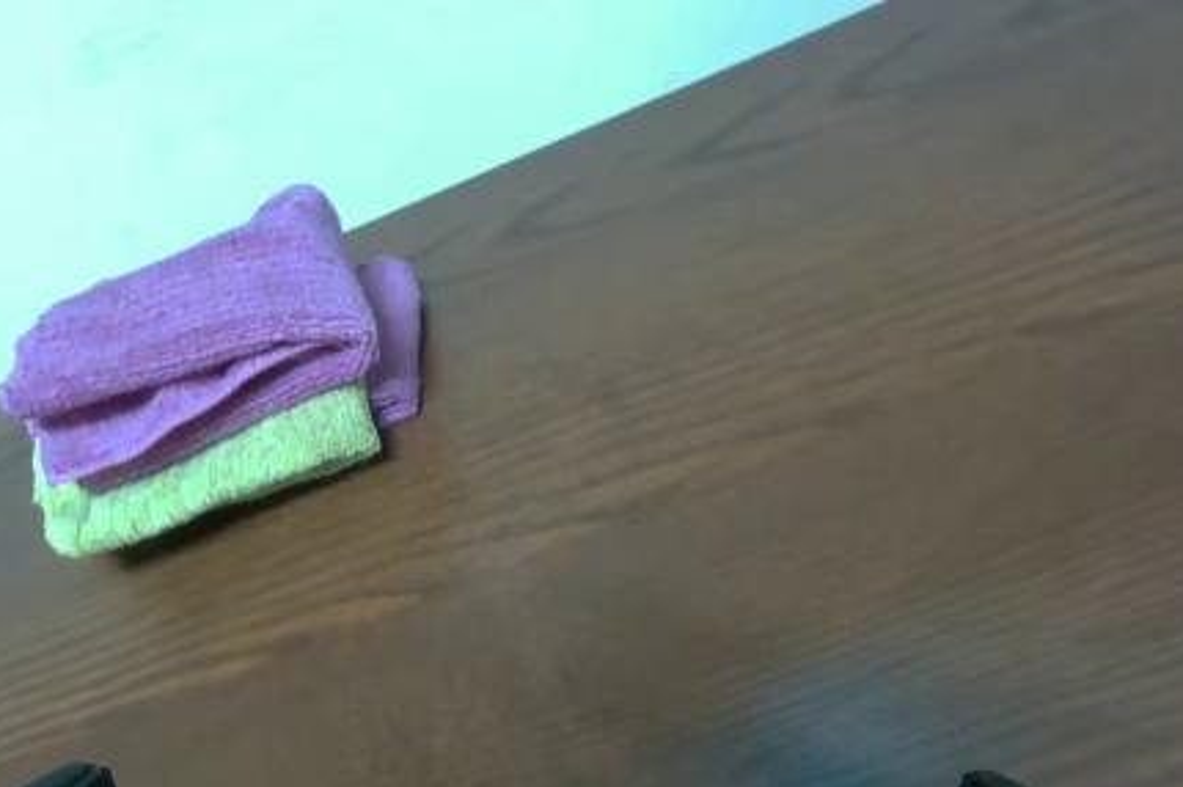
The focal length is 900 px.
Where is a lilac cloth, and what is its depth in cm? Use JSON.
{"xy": [235, 328], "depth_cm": 35.8}
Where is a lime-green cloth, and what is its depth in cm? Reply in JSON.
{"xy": [315, 438], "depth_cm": 37.4}
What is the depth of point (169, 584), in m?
0.39
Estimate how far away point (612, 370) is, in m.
0.39
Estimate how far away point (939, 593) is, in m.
0.26
